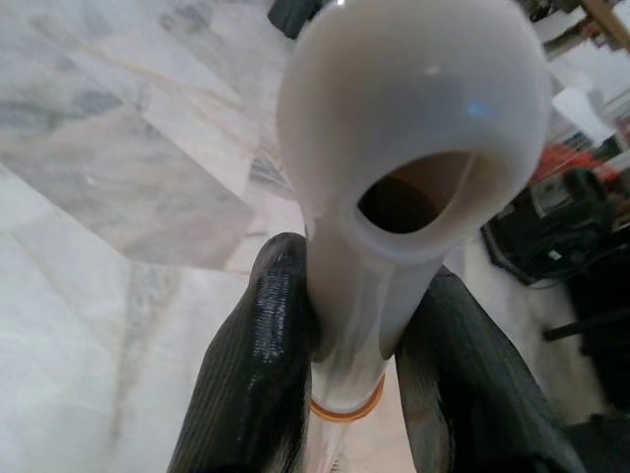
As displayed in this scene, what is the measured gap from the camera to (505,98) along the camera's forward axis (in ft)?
0.23

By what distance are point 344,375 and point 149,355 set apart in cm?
74.2

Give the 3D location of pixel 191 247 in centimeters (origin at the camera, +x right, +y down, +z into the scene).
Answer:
(-28.3, 2.7, 87.4)

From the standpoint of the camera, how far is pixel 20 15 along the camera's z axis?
0.90 m

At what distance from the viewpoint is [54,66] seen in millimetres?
886

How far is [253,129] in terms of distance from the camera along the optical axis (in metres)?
1.16

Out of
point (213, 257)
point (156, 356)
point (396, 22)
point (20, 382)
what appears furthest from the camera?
point (213, 257)

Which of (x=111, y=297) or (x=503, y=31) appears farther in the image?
(x=111, y=297)

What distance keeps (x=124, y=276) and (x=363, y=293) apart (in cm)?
81.1

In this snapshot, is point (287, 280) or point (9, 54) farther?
point (9, 54)

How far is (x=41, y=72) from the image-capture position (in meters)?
0.86

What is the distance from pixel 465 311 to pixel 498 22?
50mm

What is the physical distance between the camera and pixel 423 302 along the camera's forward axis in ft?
0.24

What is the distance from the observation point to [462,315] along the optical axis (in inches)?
2.70

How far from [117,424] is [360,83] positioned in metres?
0.76

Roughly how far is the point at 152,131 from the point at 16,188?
1.018 ft

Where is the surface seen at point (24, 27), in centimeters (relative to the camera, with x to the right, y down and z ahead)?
(-65.9, -46.2, 88.8)

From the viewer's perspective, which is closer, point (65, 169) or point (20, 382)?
point (20, 382)

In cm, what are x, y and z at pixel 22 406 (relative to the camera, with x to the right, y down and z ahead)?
(-44.9, 25.6, 59.9)

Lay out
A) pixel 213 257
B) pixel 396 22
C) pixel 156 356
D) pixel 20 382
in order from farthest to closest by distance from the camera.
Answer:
pixel 213 257 > pixel 156 356 > pixel 20 382 > pixel 396 22

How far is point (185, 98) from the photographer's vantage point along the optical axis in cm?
106.6

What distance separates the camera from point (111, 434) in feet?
2.11

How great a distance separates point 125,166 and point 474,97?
935 mm
